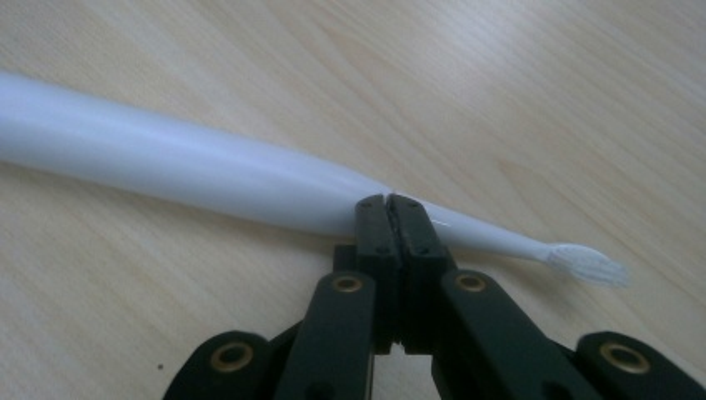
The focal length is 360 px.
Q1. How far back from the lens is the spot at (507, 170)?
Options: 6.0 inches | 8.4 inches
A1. 6.0 inches

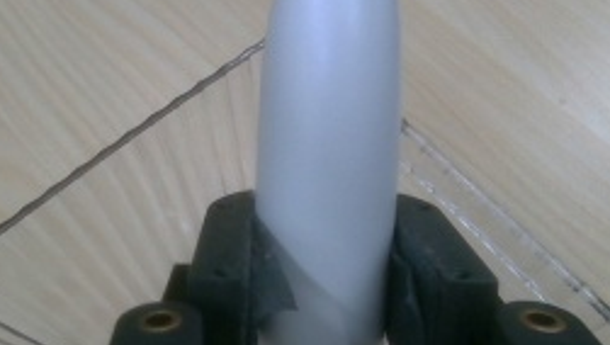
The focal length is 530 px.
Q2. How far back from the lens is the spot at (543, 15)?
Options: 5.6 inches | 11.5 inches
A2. 11.5 inches

